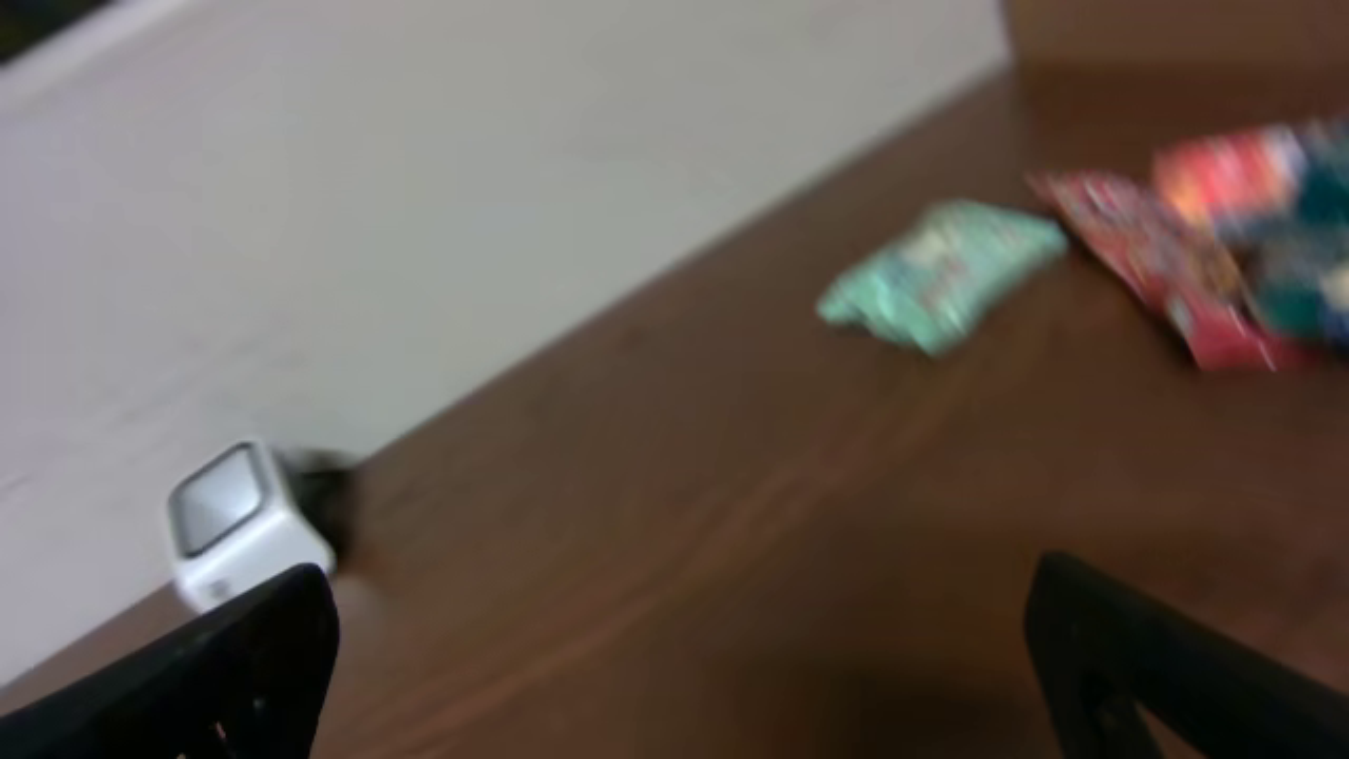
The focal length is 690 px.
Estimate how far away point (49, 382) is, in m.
0.512
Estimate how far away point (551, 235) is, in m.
0.590
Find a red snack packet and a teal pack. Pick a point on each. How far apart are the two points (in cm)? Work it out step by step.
Red snack packet: at (1172, 264), depth ≈ 33.6 cm
Teal pack: at (920, 292), depth ≈ 39.4 cm
Offset in the image plane ≈ 10.5 cm
Depth offset = 39.4 - 33.6 = 5.8 cm
Distance = √(offset in the image plane² + depth offset²) = √(10.5² + 5.8²) = 12.0 cm
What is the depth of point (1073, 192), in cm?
40.1
